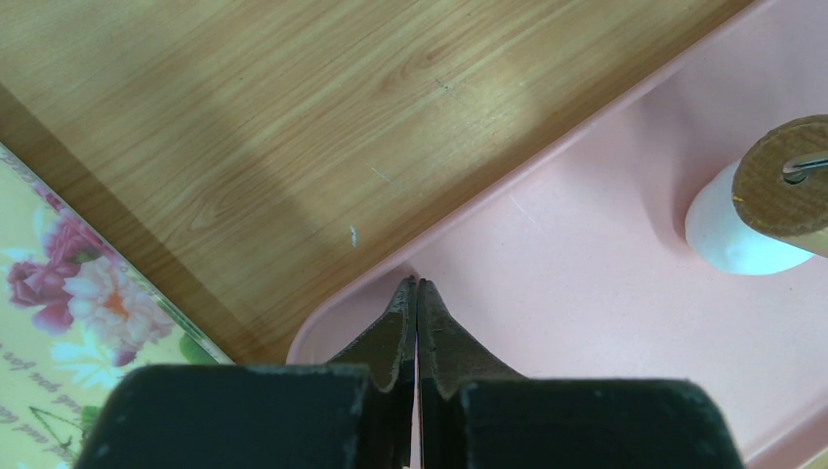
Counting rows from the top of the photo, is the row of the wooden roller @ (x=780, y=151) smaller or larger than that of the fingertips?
smaller
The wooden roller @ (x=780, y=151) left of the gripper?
no
